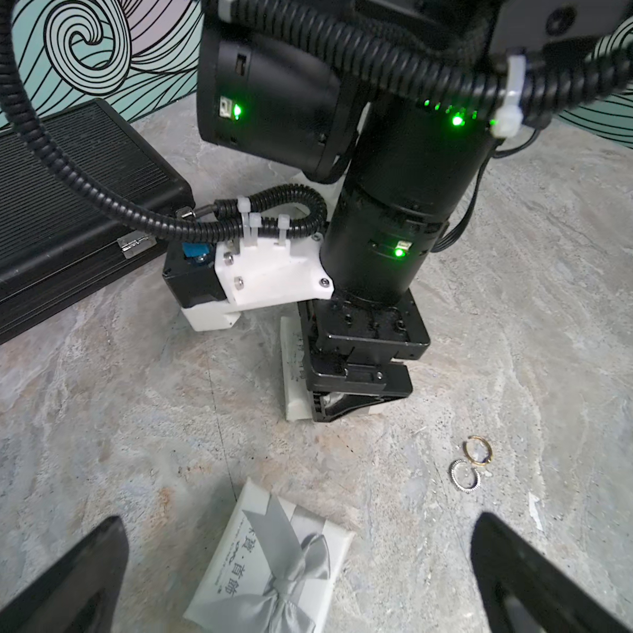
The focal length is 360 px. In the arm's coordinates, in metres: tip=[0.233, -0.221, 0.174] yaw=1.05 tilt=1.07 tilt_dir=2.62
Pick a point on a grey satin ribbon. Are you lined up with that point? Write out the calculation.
Grey satin ribbon: at (254, 614)
Spot straight below the gripper: (303, 554)
Gap right in the image ≈ -0.027 m
Gap up in the image ≈ -0.025 m
Image right, in the arm's axes = (cos(yaw), sin(yaw)) = (cos(1.05), sin(1.05)) = (0.498, 0.867)
Image up, in the arm's axes = (-sin(yaw), cos(yaw)) = (-0.867, 0.498)
Move = gap right × image right + gap up × image up = -0.027 × (0.498, 0.867) + (-0.025) × (-0.867, 0.498) = (0.008, -0.036) m
New position = tip + move = (0.233, -0.221) + (0.008, -0.036) = (0.241, -0.257) m
Length of the move = √(0.008² + (-0.036)²) = 0.037 m
Lined up (within 0.02 m)? 0.037 ≥ 0.02, so no
